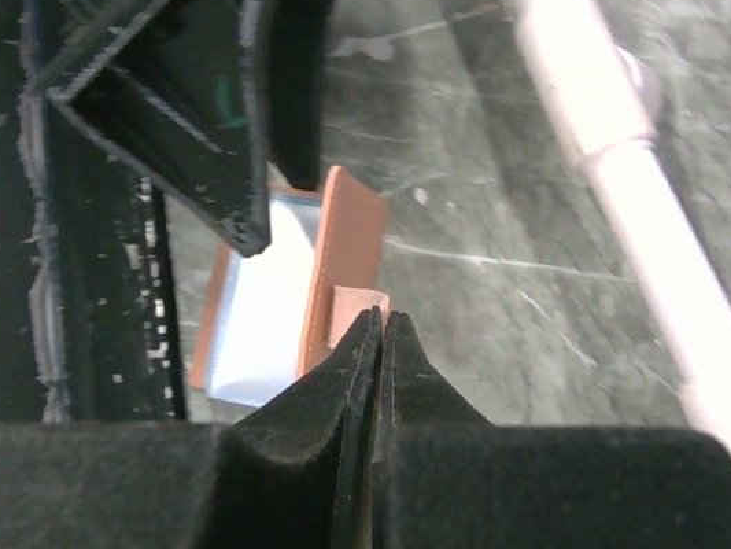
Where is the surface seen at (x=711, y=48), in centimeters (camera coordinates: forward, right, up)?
(25.3, 15.6, 10.2)

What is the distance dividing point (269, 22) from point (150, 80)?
0.043 metres

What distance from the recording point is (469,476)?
0.032 m

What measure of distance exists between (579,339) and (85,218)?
0.263 meters

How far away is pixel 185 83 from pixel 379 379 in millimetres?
131

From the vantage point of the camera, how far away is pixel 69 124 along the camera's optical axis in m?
0.340

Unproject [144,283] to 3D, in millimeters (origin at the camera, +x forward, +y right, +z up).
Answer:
(317, -114, -4)

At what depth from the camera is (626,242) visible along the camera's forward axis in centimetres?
20.8

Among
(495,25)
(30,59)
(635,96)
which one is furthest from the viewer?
(30,59)

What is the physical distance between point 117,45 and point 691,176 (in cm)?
23.0

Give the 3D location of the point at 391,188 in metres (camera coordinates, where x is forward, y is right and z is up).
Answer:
(0.287, 0.013, 0.042)

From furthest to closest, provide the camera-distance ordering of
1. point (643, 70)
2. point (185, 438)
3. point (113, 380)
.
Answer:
point (113, 380) → point (643, 70) → point (185, 438)

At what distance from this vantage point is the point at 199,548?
0.032m

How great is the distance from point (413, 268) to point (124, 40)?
0.155 metres

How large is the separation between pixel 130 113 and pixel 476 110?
156mm

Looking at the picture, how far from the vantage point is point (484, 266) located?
0.889 feet

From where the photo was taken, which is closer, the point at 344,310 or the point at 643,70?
the point at 344,310

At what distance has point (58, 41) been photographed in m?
0.347

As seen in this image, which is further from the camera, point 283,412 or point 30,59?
point 30,59

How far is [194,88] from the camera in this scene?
191 mm

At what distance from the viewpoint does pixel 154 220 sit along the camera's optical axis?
0.320 metres

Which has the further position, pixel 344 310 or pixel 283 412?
pixel 344 310

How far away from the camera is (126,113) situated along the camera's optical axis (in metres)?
0.196
